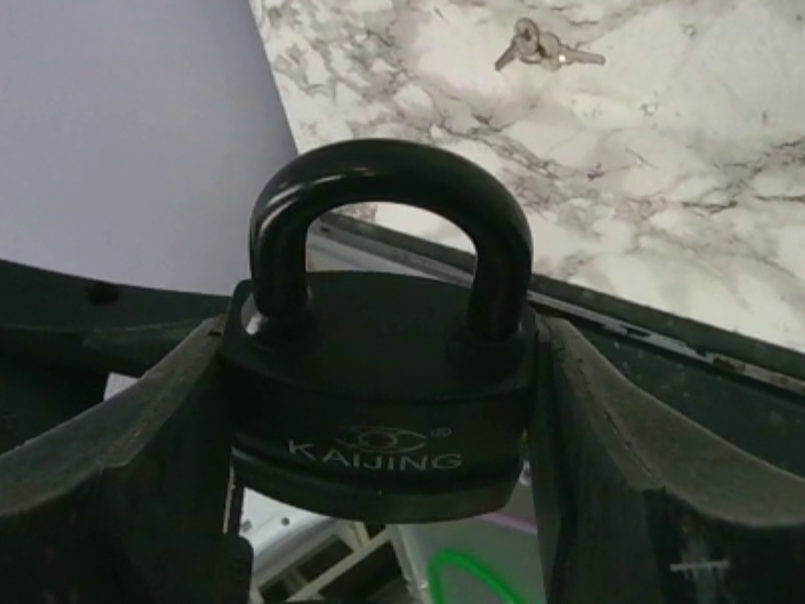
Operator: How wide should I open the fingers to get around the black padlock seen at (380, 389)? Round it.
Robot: ~5cm
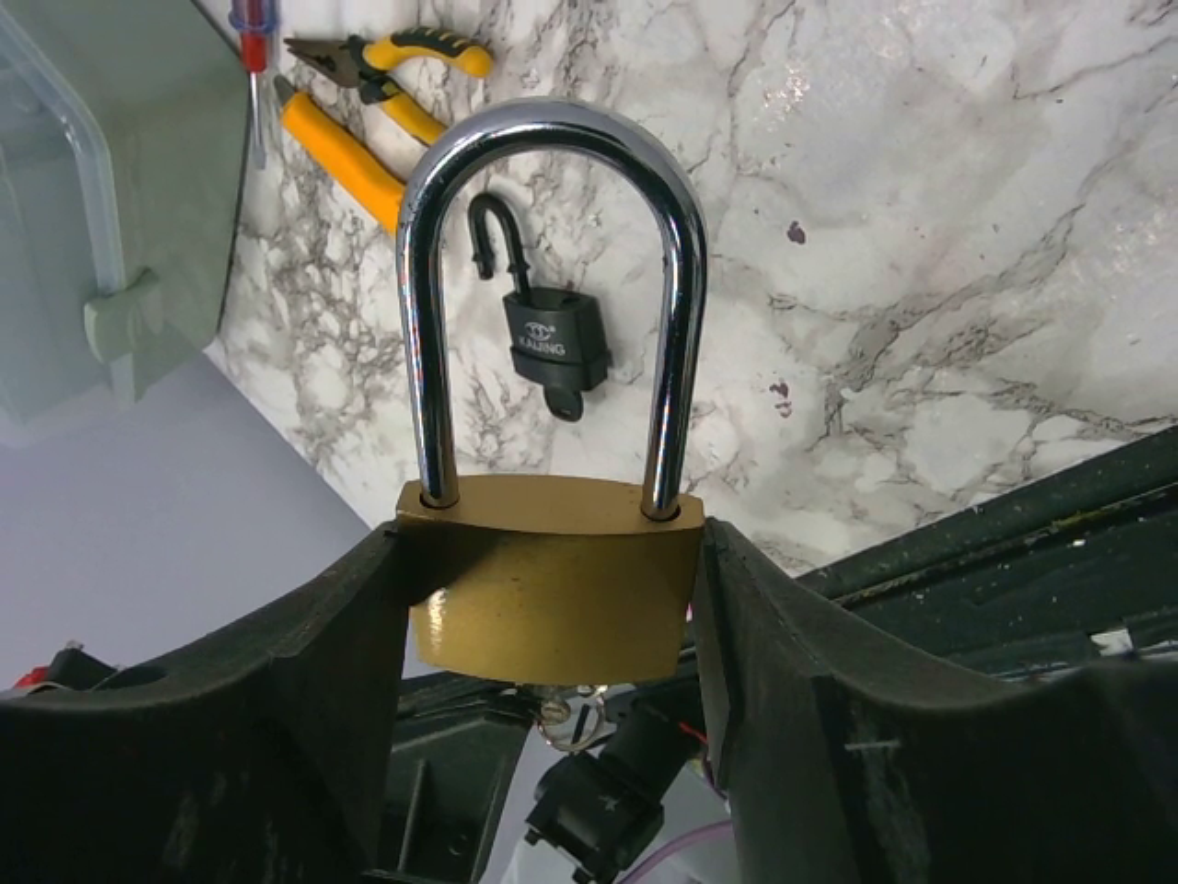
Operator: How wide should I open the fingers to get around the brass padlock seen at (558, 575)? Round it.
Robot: ~5cm
